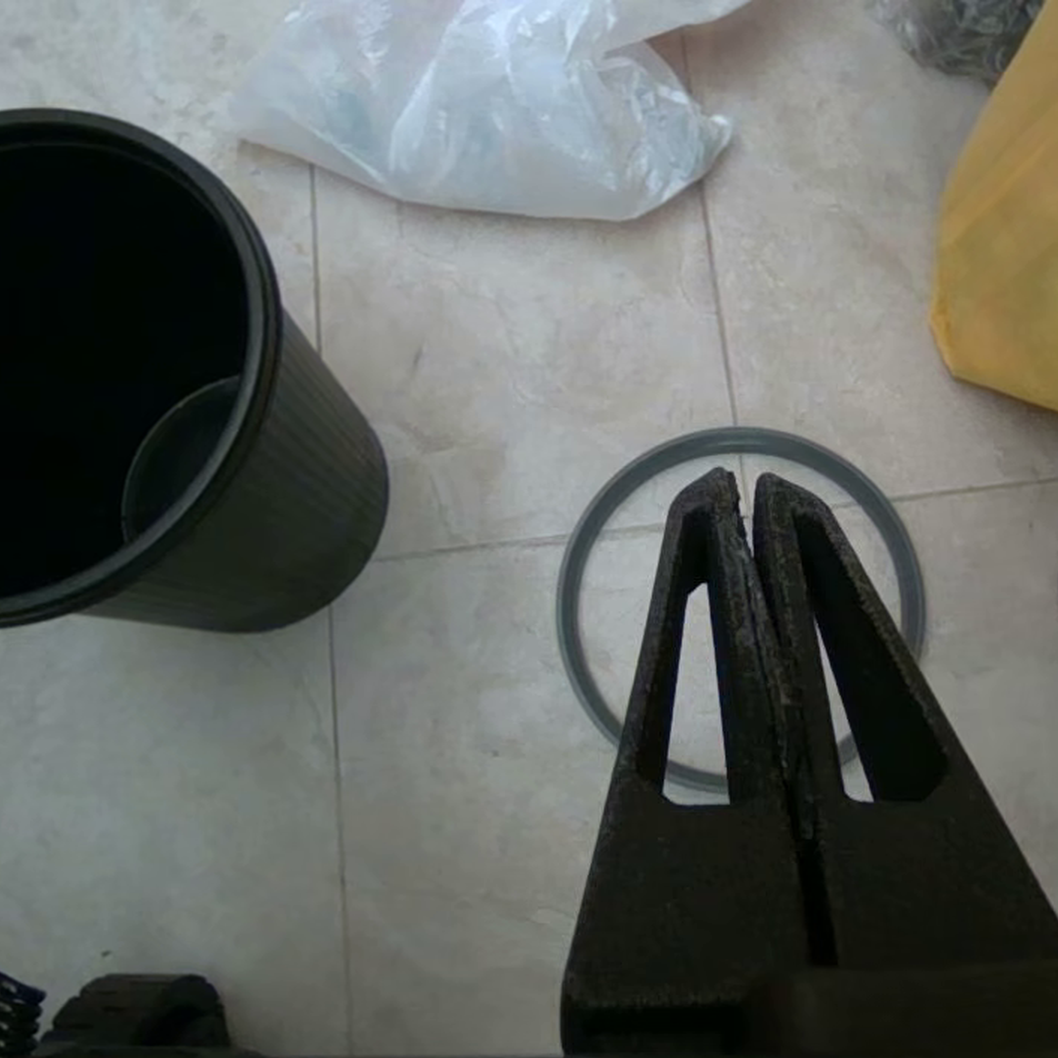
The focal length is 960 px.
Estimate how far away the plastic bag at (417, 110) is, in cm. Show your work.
True size ≈ 34.7 cm
Endpoints: (233, 110), (700, 110)
Size in the image = 700 − 233 = 467 px
Distance = focal length × true size / size in the image = 960 × 34.7 / 467 = 71.3 cm
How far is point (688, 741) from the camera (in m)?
0.659
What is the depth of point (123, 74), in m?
0.766
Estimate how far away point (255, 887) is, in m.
0.642
